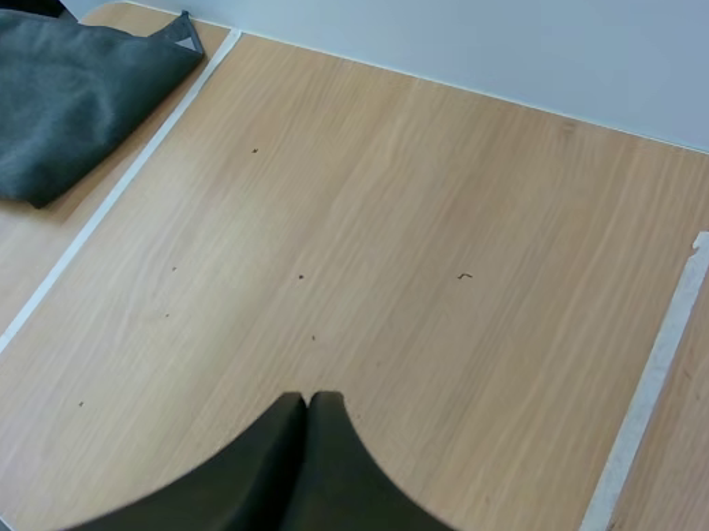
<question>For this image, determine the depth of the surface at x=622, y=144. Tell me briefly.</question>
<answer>37.0 cm, roughly.</answer>
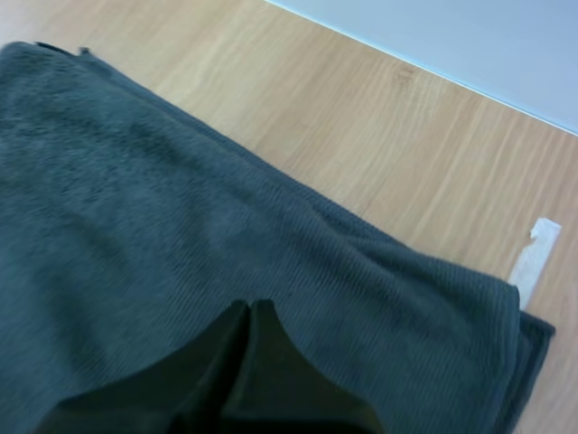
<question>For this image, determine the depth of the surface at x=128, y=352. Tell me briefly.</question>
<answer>16.5 cm, roughly.</answer>
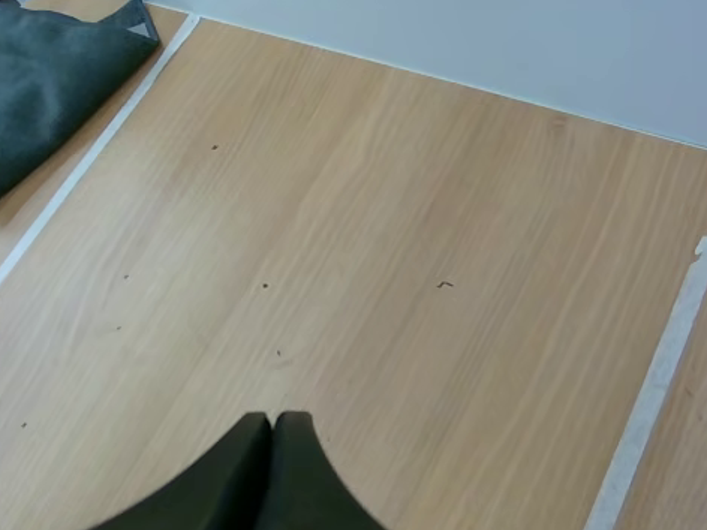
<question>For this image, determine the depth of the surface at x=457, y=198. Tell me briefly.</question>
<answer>38.9 cm, roughly.</answer>
